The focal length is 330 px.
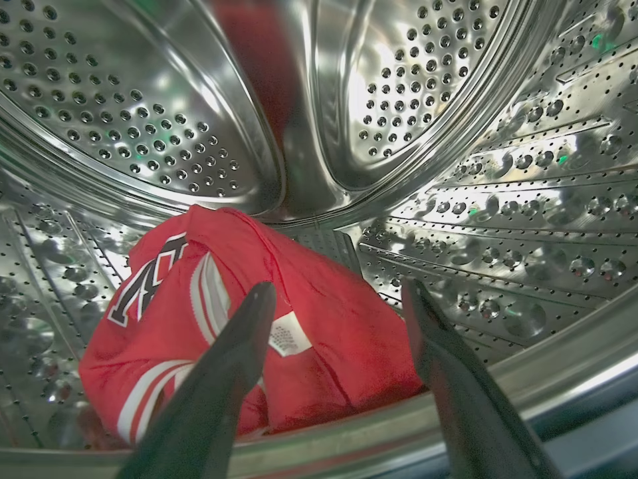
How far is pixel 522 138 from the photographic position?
254 mm

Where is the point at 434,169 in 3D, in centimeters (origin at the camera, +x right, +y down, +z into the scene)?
(11.4, -7.0, 31.5)

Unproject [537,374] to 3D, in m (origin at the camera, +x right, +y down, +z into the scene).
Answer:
(0.071, 0.044, 0.100)

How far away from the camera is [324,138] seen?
0.995 ft

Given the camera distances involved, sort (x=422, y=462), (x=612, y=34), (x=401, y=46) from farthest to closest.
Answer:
1. (x=401, y=46)
2. (x=612, y=34)
3. (x=422, y=462)

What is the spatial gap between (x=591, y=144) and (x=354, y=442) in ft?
0.785

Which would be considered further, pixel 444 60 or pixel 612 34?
pixel 444 60

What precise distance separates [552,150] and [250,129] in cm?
24.8

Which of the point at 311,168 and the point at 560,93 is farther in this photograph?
the point at 311,168

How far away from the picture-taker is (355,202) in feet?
1.152

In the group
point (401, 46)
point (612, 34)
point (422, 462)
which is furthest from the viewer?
point (401, 46)

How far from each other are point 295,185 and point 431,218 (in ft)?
0.460

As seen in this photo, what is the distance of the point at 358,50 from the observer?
0.259m

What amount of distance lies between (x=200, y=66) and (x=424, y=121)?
0.200 m

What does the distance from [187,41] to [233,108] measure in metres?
0.059

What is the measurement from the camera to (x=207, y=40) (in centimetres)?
23.9

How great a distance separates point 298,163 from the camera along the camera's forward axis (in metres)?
0.321

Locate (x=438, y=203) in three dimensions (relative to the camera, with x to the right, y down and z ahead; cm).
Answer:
(11.1, -3.3, 29.7)

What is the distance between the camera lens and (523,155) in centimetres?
24.8

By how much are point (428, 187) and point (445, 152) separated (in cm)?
3.9

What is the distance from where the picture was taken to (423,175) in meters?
0.321

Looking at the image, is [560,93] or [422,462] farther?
[560,93]

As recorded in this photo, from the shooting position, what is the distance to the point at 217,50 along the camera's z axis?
0.245 m
